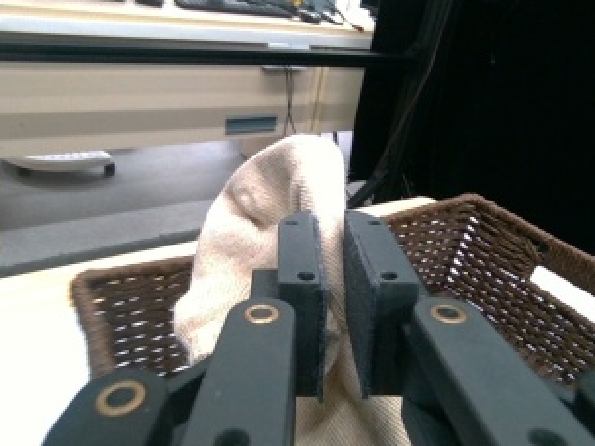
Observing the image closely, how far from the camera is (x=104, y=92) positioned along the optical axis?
127.8 centimetres

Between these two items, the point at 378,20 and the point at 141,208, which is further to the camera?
the point at 141,208

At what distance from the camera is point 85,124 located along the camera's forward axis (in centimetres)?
130.0

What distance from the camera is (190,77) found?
4.571 feet

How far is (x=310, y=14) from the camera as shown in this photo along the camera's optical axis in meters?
1.592

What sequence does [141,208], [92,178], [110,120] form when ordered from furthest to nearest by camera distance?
[92,178] → [141,208] → [110,120]

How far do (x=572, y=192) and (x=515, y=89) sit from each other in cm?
38.0

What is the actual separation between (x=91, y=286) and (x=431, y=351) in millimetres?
234

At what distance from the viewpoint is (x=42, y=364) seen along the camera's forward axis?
1.094 ft

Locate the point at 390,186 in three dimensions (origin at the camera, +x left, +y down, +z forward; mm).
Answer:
(-345, -135, 1595)

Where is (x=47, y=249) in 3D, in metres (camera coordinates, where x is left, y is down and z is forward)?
(0.837, 0.089, 1.392)

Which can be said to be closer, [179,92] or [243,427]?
[243,427]

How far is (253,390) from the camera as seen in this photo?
0.055 metres

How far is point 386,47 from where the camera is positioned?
1417mm

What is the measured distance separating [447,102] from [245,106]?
2.434ft

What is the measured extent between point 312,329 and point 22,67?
1372mm

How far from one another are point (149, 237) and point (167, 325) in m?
1.310

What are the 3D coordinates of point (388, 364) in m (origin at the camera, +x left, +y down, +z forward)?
(-0.018, 0.028, 0.083)

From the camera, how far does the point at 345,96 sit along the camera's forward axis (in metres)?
1.779

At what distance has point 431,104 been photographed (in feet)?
5.101

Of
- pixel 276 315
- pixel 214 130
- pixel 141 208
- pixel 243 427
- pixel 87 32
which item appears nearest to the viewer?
pixel 243 427

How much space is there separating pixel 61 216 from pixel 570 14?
1.792m

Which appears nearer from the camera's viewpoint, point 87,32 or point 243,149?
point 87,32
